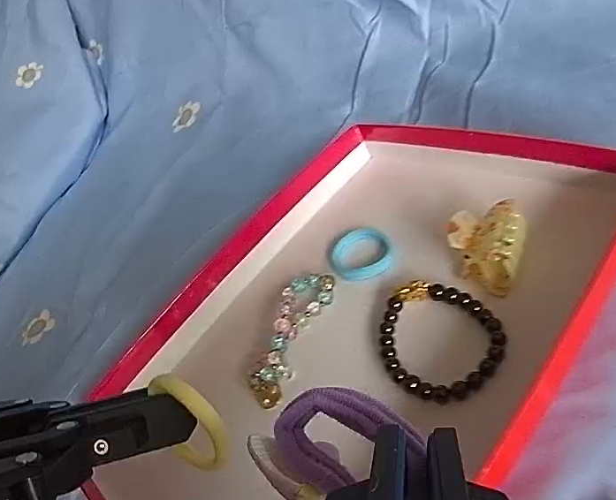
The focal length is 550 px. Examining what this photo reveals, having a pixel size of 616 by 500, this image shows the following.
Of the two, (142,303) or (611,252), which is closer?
(611,252)

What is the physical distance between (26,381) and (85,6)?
61.9 cm

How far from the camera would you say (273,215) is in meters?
0.348

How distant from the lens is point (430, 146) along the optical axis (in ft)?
1.111

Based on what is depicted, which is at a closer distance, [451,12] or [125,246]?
[451,12]

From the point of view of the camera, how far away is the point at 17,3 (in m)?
0.767

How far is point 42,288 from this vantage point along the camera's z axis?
558 mm

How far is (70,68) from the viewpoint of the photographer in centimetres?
78.6

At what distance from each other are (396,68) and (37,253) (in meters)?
0.490

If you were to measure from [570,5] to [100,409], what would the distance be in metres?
0.436

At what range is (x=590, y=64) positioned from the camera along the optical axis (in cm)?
33.7

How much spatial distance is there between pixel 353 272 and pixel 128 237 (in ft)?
0.978

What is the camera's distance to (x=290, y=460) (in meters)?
0.132

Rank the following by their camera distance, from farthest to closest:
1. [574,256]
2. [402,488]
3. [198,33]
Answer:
[198,33] > [574,256] > [402,488]

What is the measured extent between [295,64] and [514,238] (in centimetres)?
38.3

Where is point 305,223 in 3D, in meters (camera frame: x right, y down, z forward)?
(-0.002, -0.017, 0.361)

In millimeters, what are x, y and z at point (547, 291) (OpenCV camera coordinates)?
(108, 18, 230)

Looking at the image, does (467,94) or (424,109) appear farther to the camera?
(424,109)

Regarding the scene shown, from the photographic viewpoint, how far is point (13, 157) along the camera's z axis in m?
0.724

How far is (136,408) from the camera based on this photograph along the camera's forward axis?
6.99 inches

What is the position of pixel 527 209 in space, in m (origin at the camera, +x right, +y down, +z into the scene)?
(0.117, -0.023, 0.276)

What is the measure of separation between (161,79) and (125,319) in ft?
1.467

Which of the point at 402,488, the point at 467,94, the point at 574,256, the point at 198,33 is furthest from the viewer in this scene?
the point at 198,33
